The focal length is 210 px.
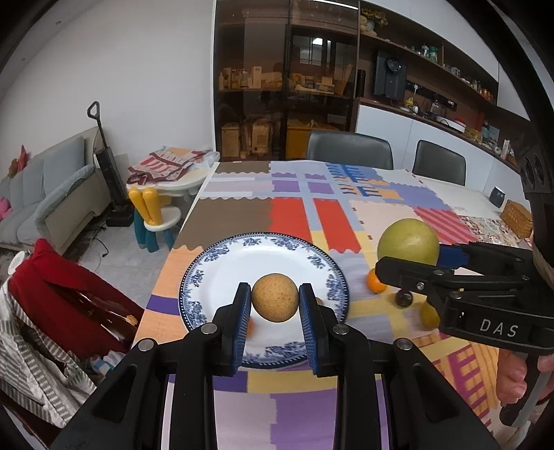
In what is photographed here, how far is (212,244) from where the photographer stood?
0.34 m

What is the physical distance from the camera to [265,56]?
3.101 ft

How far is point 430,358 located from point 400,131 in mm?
1310

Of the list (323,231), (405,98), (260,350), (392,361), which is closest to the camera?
(392,361)

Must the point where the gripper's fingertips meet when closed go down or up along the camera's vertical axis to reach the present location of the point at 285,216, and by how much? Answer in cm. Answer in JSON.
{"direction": "up", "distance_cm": 7.2}

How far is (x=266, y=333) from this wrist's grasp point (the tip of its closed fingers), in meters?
0.12

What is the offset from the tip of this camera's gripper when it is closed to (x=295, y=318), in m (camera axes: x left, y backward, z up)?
(-0.025, -0.109, -0.064)

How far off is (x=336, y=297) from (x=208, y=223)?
26.4 centimetres

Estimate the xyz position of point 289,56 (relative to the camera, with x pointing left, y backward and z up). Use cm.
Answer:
(-8.4, -87.5, 100.0)

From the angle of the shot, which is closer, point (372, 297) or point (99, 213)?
point (372, 297)

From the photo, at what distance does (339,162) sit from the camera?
718mm

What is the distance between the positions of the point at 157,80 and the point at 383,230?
1.73 meters

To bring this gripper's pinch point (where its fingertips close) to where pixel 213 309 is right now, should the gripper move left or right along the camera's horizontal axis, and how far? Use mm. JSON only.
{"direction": "left", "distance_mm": 75}

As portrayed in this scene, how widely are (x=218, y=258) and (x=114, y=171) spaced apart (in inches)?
67.41

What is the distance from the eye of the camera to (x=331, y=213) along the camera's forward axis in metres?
0.43

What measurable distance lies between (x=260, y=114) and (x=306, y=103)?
32.3cm

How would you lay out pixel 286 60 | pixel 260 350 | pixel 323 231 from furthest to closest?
pixel 286 60 → pixel 323 231 → pixel 260 350

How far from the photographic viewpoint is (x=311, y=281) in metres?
0.28

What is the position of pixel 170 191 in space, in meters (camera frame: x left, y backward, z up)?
(0.595, -1.097, 0.249)

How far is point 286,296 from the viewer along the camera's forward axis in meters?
0.11

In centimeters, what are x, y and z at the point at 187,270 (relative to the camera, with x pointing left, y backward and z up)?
(12.0, -27.6, -4.9)

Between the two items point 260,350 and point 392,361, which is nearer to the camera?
point 392,361

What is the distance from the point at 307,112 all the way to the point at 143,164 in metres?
1.17

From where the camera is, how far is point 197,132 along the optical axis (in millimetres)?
1406

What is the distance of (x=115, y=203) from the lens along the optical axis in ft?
4.97

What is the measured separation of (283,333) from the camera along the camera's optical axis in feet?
0.73

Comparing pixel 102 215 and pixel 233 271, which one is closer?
pixel 233 271
